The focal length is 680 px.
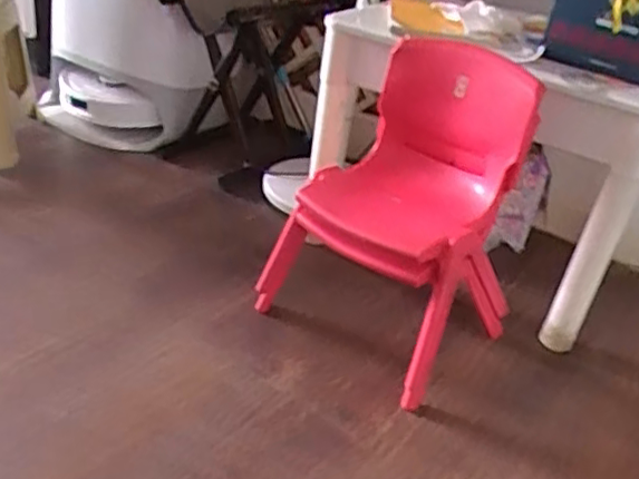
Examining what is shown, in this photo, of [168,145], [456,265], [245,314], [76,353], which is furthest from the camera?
[168,145]

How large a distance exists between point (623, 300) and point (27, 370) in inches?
40.51

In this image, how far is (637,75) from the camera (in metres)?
0.986

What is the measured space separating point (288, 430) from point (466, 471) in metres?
0.243

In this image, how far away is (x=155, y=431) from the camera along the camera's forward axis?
0.906 metres

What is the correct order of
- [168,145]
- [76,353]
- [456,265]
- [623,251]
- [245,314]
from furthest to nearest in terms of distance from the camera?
[168,145] → [623,251] → [245,314] → [76,353] → [456,265]

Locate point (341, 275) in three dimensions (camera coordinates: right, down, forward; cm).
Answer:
(4.2, 6.9, 130.4)

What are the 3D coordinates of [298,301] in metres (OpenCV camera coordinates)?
(-0.037, 0.109, 1.202)

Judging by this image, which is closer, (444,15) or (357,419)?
(357,419)

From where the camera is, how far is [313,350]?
3.644 ft

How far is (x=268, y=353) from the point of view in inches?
43.03

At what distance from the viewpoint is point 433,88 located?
0.999 meters

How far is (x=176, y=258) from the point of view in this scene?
4.462ft

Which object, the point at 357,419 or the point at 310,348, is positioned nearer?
the point at 357,419

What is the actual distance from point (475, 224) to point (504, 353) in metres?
0.308

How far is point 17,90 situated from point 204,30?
89.9 cm

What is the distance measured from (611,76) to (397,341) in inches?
20.11

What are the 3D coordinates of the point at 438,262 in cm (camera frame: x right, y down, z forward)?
(15.8, 3.0, 91.5)

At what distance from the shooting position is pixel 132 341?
1083 mm

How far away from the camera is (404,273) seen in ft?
3.101

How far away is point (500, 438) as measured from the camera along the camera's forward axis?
0.976m

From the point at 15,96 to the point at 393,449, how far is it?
1.874m

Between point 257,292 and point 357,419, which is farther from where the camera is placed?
point 257,292
